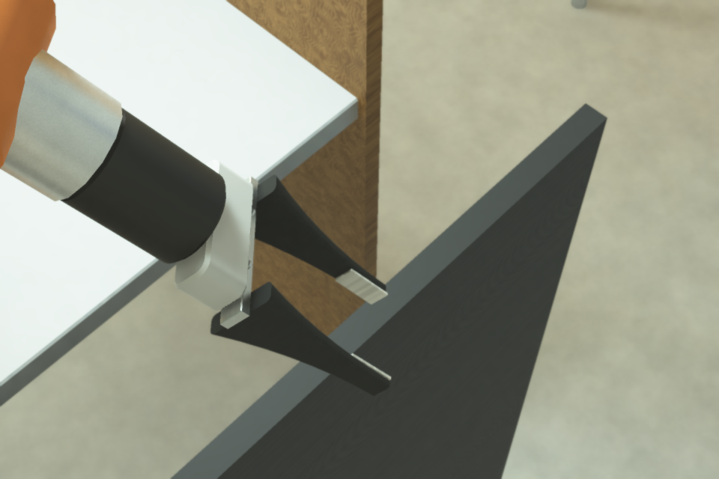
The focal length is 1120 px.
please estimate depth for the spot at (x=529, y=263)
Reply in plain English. Close to 35.2 inches.
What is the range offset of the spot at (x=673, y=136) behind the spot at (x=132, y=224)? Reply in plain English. By about 51.1 inches.
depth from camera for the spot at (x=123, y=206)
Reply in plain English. Roughly 19.6 inches.
